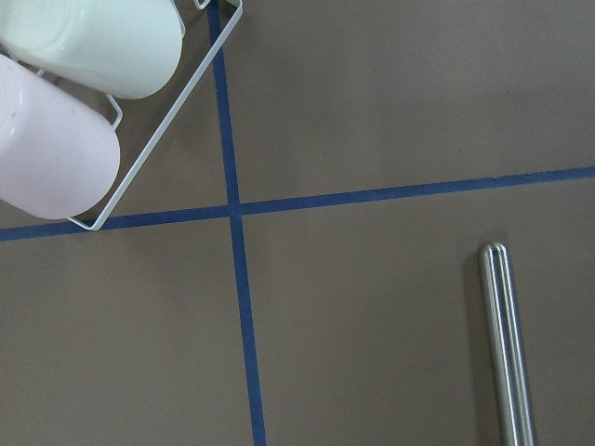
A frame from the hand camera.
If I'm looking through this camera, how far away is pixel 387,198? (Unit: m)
approximately 0.38 m
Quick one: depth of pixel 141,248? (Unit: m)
approximately 0.35 m
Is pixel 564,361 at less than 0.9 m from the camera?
yes
